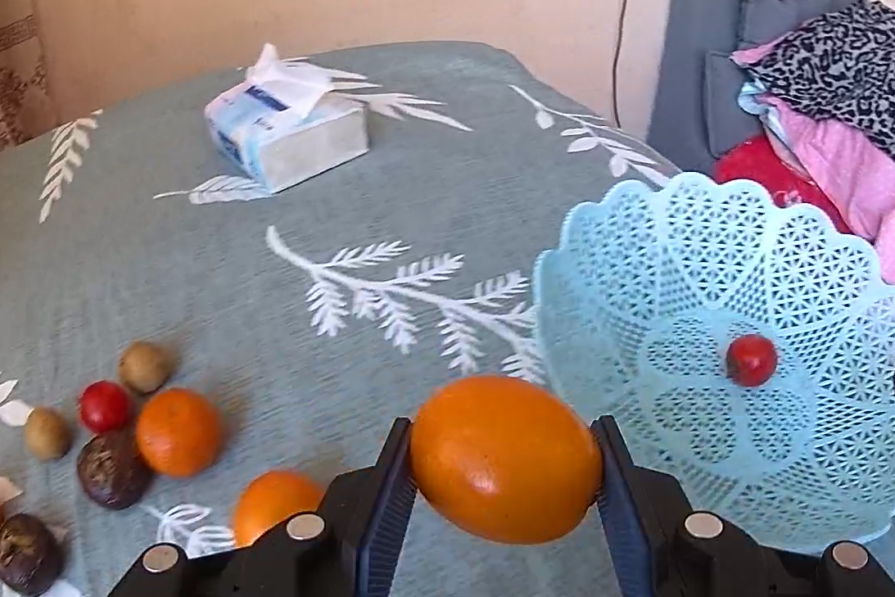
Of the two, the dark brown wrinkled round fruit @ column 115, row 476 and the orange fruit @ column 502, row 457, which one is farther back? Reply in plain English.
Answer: Comparing how far the dark brown wrinkled round fruit @ column 115, row 476 and the orange fruit @ column 502, row 457 are from the camera, the farther is the dark brown wrinkled round fruit.
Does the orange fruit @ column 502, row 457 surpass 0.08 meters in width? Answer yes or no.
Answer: No.
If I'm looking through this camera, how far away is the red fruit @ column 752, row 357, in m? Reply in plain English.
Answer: Looking through the camera, the red fruit @ column 752, row 357 is about 0.225 meters away.
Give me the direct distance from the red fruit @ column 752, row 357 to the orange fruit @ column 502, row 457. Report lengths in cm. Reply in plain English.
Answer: Measured in 3D, the distance from the red fruit @ column 752, row 357 to the orange fruit @ column 502, row 457 is 17.7 centimeters.
